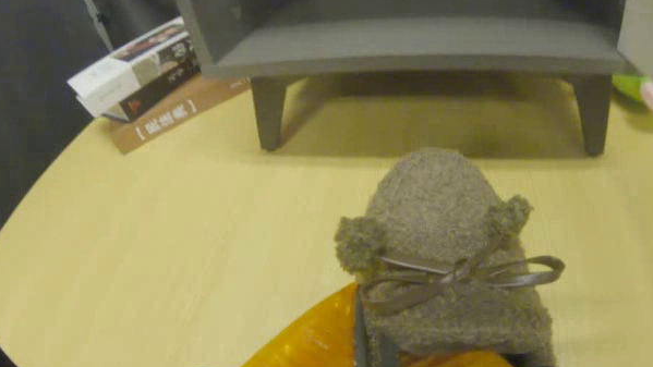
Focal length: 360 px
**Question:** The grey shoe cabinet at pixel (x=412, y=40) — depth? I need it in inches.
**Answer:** 9.5 inches.

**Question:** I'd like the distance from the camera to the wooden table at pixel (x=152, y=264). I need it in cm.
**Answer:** 30.2 centimeters.

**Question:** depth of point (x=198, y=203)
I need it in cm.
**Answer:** 35.1 centimeters.

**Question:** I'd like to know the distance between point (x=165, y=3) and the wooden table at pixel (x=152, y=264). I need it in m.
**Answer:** 0.742 meters.

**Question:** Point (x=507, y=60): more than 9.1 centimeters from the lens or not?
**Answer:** Yes.

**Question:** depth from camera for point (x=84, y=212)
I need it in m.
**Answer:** 0.385 meters.

